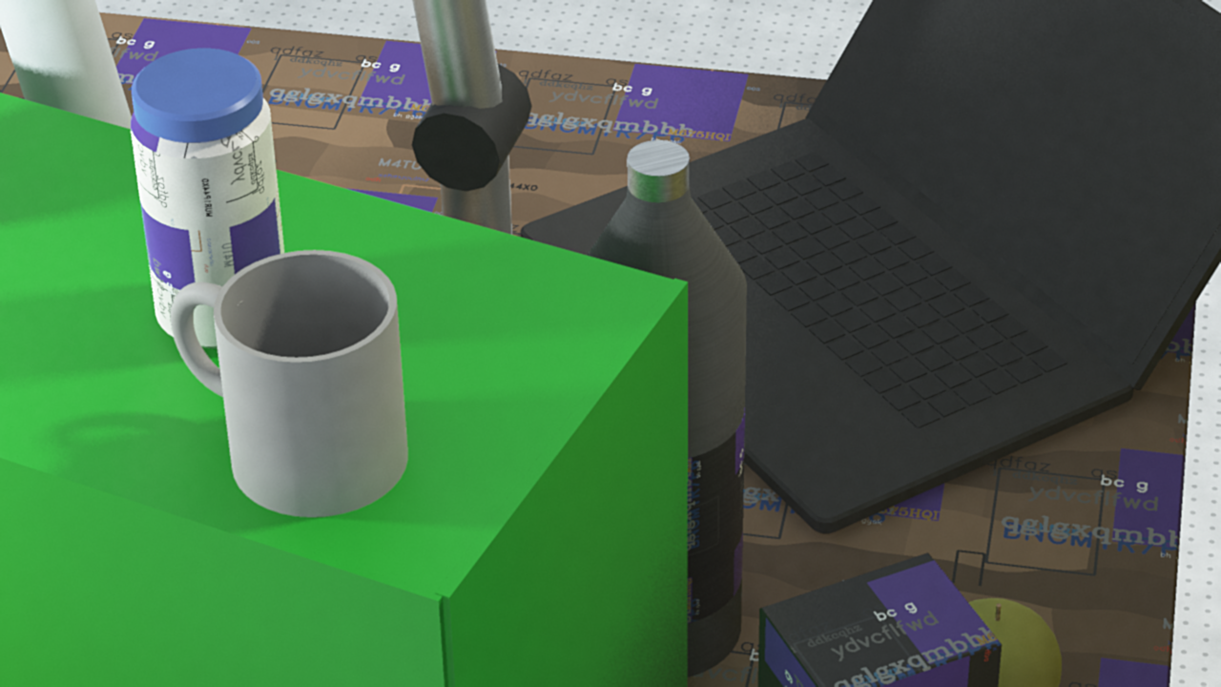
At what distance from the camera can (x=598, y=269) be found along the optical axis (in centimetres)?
145.8

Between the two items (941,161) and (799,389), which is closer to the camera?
(799,389)

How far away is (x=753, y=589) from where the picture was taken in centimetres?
170.2

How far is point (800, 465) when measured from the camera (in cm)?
176.5

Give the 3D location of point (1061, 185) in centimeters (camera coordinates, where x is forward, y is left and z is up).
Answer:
(188.1, -27.6, 9.7)

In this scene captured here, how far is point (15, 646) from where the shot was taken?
4.707 ft

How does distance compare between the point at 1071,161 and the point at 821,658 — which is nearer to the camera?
the point at 821,658

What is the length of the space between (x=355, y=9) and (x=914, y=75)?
146.3cm

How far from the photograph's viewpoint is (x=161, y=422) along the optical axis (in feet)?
4.507

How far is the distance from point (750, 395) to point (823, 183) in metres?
0.220

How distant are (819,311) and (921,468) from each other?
0.510 feet

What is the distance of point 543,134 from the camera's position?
2.053m

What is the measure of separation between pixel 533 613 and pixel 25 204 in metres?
0.341

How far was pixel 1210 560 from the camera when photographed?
2637 millimetres

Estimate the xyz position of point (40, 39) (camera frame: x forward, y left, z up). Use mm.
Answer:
(1622, 301, 161)

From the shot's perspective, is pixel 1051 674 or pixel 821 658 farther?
pixel 1051 674

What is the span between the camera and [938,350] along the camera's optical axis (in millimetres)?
1844

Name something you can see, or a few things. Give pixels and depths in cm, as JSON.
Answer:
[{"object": "mug", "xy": [304, 405], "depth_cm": 128.4}]
